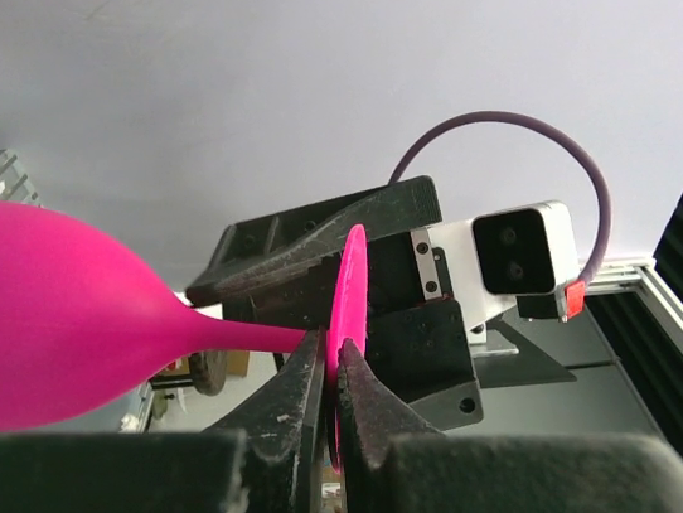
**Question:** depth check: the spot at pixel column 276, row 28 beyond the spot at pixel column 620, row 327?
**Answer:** No.

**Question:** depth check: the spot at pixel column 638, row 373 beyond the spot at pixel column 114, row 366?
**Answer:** Yes.

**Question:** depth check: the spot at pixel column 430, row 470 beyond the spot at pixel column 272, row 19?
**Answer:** No.

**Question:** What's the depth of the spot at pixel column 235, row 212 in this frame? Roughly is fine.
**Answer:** Roughly 72 centimeters.

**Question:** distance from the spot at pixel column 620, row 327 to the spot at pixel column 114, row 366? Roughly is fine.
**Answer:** Roughly 354 centimeters.

